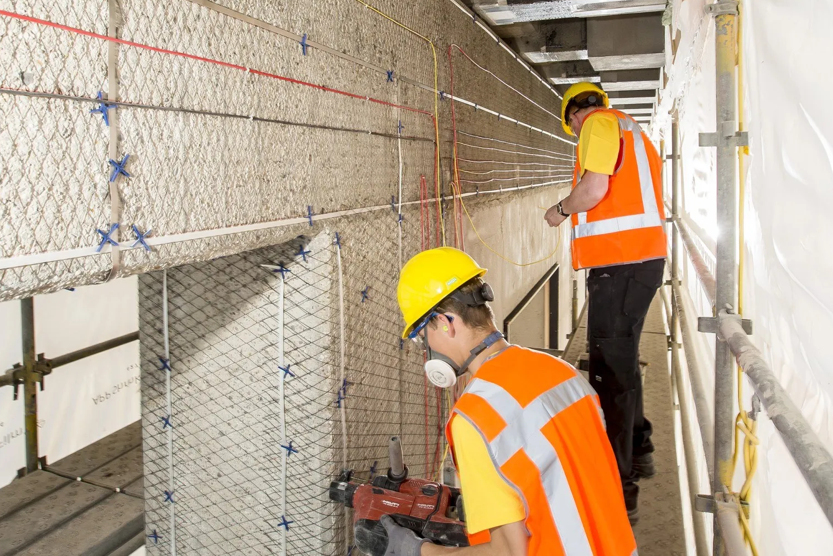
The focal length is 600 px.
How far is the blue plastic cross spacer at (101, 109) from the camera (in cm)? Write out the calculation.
Endpoints: (101, 89), (109, 125)
Actual size: about 8.2 cm
Apparent size = sqrt((109 - 101)^2 + (125 - 89)^2) = 37 px
Depth = focal length * actual size / apparent size = 600 * 8.2 / 37 = 133.0 cm
